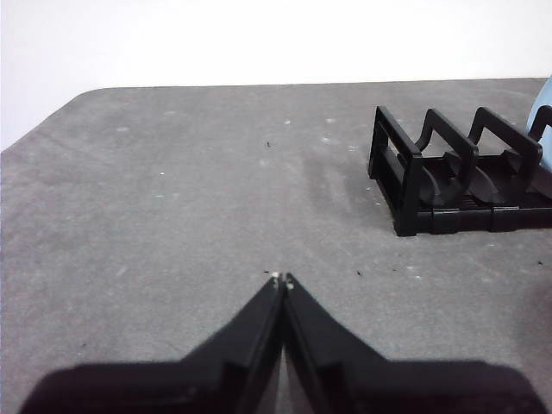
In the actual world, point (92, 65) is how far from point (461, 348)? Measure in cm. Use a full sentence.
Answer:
The 3D distance between point (92, 65) and point (461, 348) comes to 73.9 cm.
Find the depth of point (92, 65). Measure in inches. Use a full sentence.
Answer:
Point (92, 65) has a depth from the camera of 28.1 in.
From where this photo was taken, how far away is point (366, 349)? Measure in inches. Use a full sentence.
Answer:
The camera is separated from point (366, 349) by 3.3 in.
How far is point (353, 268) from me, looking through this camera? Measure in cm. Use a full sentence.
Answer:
From the viewpoint of this photo, point (353, 268) is 30.8 cm away.
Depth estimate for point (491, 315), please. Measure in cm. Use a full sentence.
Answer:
Along the camera's viewing axis, point (491, 315) is 26.8 cm out.
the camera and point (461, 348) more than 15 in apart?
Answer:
no
